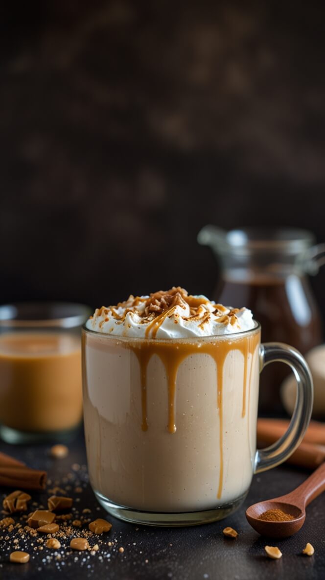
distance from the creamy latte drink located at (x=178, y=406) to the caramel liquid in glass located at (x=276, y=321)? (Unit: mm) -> 220
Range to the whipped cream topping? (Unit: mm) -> 529
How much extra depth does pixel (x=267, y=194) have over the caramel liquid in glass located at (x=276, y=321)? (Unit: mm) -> 216
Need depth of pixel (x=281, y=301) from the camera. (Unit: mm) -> 734
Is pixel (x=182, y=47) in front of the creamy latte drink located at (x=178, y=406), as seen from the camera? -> No
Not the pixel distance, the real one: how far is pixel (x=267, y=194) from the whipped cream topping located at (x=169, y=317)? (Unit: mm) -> 438
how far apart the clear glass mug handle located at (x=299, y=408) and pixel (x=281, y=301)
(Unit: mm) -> 175
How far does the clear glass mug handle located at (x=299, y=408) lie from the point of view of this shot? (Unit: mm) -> 568
